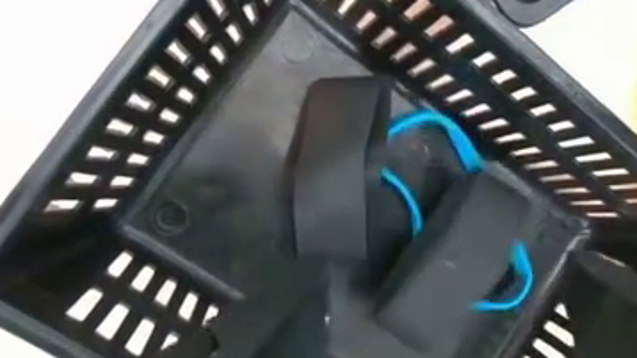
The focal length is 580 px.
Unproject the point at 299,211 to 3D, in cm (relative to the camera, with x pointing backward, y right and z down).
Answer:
(-15.9, -0.5, 0.9)

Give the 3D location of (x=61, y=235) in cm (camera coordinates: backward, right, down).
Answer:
(-14.1, -5.8, 1.3)

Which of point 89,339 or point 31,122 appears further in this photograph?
point 31,122

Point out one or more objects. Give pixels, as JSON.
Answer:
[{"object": "black mesh tray", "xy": [104, 200]}, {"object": "blue clip ring", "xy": [431, 182]}]

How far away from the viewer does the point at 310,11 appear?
0.565ft

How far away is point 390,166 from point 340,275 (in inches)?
1.46

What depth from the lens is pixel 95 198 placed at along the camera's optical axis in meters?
0.147

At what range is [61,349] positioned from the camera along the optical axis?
12.1 centimetres

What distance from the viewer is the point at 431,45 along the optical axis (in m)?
0.150

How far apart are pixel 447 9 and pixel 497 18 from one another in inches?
0.47

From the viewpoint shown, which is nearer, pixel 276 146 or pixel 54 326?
pixel 54 326

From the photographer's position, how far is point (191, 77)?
0.494 ft

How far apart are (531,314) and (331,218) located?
0.269 ft

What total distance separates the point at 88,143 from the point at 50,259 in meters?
0.033

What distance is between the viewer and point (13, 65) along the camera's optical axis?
167 millimetres

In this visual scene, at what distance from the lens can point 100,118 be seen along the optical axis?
12.0 centimetres

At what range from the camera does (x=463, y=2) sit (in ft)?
0.415
